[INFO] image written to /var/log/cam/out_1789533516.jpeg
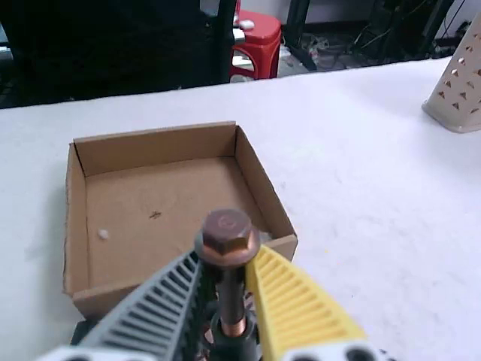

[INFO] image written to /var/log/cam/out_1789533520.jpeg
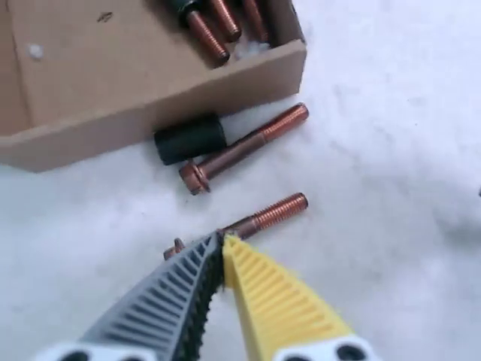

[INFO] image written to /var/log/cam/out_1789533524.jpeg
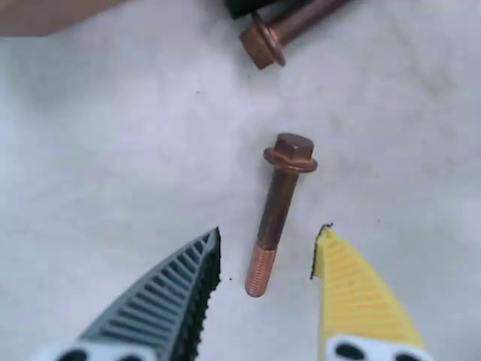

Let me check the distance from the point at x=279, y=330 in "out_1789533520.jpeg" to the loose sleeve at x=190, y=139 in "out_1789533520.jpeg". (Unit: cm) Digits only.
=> 14.4
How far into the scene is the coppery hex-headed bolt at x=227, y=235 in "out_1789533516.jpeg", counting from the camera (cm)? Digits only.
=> 10.9
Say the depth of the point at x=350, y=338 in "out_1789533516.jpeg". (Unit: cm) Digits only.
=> 8.2
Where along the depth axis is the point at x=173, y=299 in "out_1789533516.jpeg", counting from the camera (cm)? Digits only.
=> 9.3
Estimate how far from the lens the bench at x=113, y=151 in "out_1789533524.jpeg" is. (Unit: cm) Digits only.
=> 17.6
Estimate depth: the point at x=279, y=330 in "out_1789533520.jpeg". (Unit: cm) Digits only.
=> 8.7
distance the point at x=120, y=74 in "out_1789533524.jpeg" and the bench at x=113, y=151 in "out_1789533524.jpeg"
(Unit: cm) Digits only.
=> 3.9
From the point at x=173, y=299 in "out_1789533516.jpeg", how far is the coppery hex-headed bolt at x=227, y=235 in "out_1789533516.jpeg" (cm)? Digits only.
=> 2.6
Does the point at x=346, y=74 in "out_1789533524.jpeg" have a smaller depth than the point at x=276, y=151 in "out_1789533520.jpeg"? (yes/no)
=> Yes
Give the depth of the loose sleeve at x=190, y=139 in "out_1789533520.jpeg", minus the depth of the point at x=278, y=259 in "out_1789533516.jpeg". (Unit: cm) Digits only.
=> 9.9
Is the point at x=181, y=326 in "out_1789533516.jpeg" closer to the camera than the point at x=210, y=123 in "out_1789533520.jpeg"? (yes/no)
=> Yes
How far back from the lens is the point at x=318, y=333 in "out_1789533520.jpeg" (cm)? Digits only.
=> 8.6
